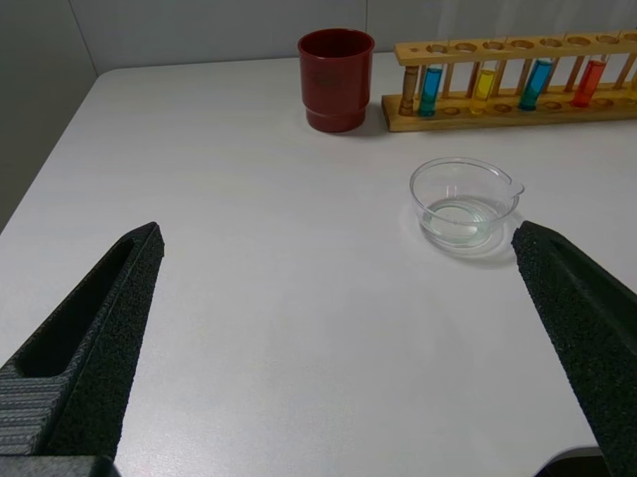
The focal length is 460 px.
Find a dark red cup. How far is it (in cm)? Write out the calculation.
Position in the image: (335, 79)
Edges: (336, 28), (336, 133)
Apparent size = 133 - 28 = 105 px
Physical size ~ 11.6 cm
Depth = focal length * physical size / apparent size = 460 * 11.6 / 105 = 50.8 cm
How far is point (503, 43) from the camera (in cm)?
45.9
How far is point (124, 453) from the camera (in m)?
0.276
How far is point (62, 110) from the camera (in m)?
0.732
